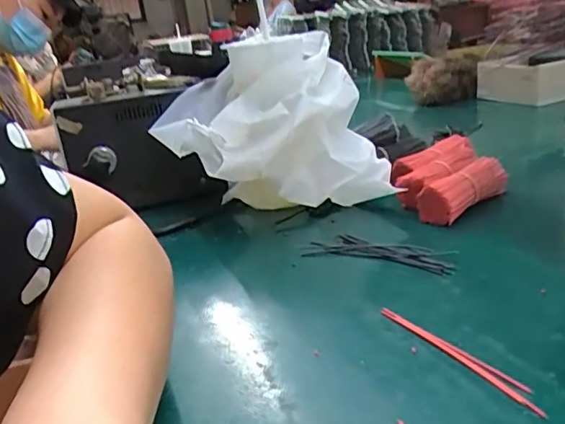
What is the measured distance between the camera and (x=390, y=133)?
25.26 inches

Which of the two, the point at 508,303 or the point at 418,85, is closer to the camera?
the point at 508,303

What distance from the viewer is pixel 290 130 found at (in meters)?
0.49

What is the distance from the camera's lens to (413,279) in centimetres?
41.4

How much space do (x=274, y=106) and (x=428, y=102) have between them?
1.922 feet

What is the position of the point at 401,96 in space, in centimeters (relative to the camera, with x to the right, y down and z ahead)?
(25.2, -24.3, 112.4)

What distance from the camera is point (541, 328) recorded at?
32.7 centimetres

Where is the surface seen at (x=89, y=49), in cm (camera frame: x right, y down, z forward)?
(-57.4, -48.2, 157.8)

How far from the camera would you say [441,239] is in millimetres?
468

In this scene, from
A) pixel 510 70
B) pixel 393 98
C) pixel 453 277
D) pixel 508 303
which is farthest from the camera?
pixel 393 98

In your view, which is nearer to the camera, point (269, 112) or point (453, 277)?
point (453, 277)

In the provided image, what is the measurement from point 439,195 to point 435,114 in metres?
0.53

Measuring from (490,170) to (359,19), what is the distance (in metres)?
0.98

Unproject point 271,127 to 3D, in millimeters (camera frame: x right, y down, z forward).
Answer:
(-11, -79, 502)

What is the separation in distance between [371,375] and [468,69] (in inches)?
29.79

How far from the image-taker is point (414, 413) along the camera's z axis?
27.7 cm

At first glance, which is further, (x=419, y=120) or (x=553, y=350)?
(x=419, y=120)

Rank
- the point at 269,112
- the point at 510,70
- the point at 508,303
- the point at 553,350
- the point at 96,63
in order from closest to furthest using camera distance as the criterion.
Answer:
1. the point at 553,350
2. the point at 508,303
3. the point at 269,112
4. the point at 510,70
5. the point at 96,63

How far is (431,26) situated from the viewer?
1.37 m

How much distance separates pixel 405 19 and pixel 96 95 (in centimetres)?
101.2

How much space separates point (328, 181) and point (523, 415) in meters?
0.31

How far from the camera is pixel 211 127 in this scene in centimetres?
53.4

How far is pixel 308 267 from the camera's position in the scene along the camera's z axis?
46.0 centimetres
